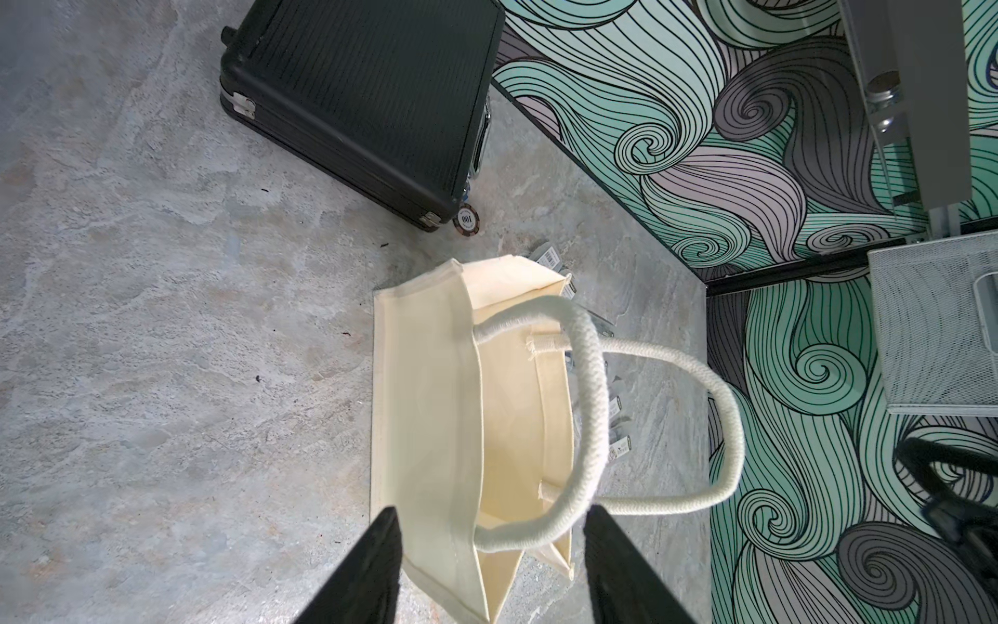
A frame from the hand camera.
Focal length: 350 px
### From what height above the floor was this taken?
~34.1 cm

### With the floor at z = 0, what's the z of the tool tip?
~26.1 cm

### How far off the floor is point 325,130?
~5.2 cm

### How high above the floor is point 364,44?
~5.3 cm

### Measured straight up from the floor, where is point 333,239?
~0.0 cm

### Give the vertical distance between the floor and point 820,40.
~31.5 cm

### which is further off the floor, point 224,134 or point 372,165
Point 372,165

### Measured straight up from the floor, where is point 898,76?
~36.1 cm

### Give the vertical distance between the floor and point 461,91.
~5.8 cm

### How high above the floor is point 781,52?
~28.0 cm

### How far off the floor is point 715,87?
~20.4 cm

